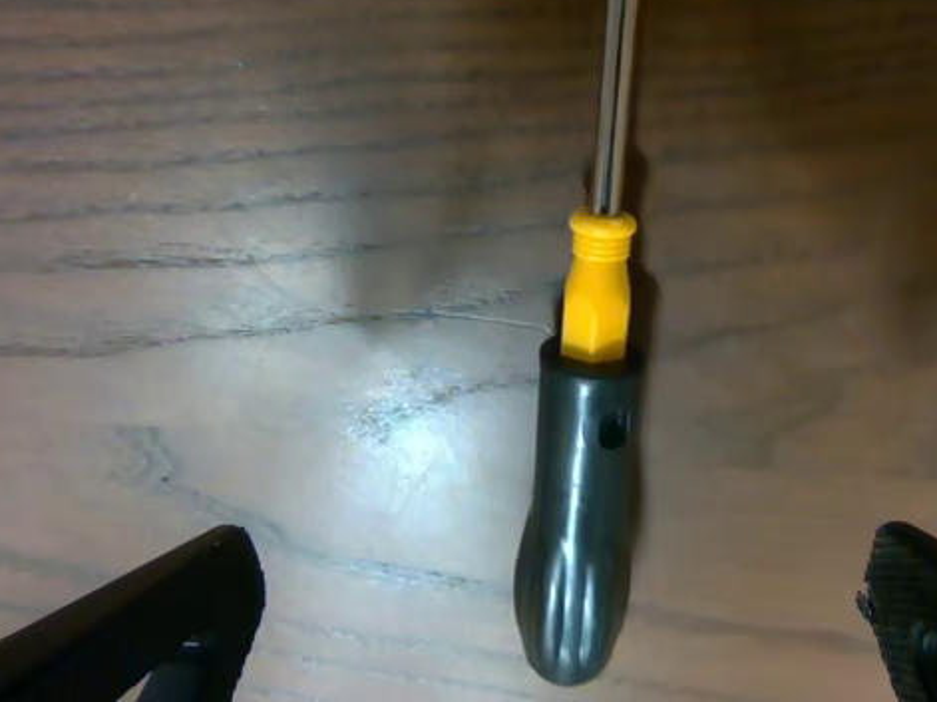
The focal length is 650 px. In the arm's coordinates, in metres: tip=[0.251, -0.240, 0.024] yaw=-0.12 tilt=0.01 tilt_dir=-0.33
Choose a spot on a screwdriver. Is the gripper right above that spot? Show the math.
Screwdriver: at (585, 444)
Going straight down, the gripper lands at: (550, 489)
Error right in the picture: about 0.006 m
Error up in the picture: about 0.011 m
Picture right, in the arm's axes = (cos(yaw), sin(yaw)) = (cos(-0.12), sin(-0.12)) = (0.993, -0.120)
Picture up, in the arm's axes = (-sin(yaw), cos(yaw)) = (0.120, 0.993)
Move = error right * picture right + error up * picture up = 0.006 * (0.993, -0.120) + 0.011 * (0.120, 0.993) = (0.007, 0.010) m
New position = tip + move = (0.251, -0.240) + (0.007, 0.010) = (0.258, -0.230) m
Length of the move = sqrt(0.007^2 + 0.010^2) = 0.012 m
Lined up (within 0.02 m)? 0.012 < 0.02, so yes
